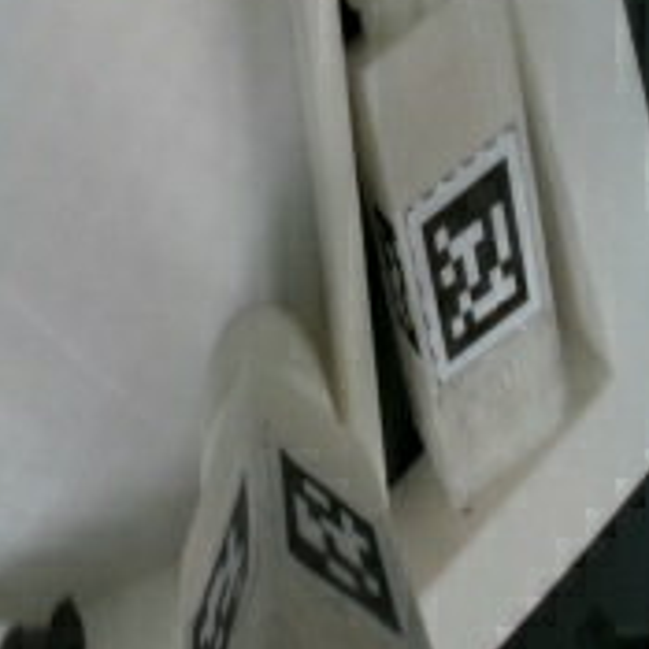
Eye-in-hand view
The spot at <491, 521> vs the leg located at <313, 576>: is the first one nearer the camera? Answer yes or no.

No

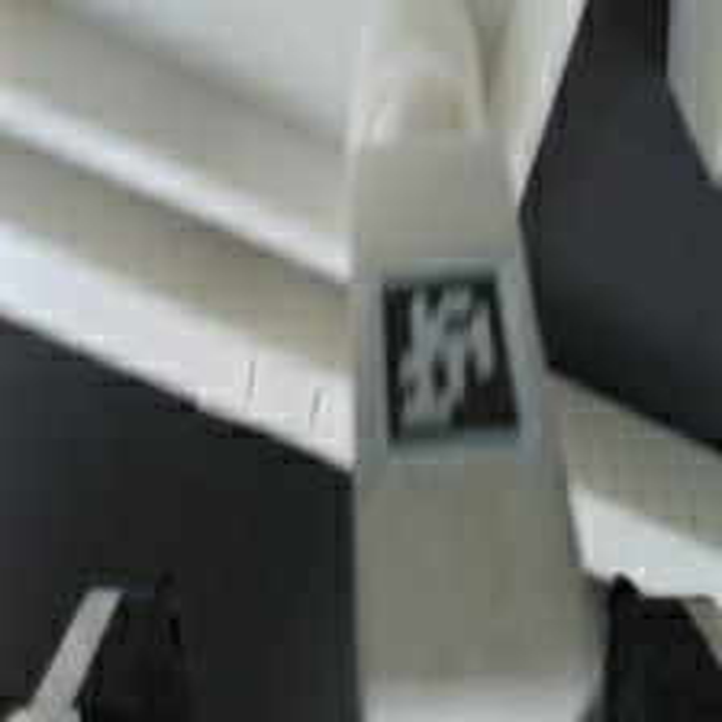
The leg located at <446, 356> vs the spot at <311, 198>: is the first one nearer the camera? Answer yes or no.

Yes

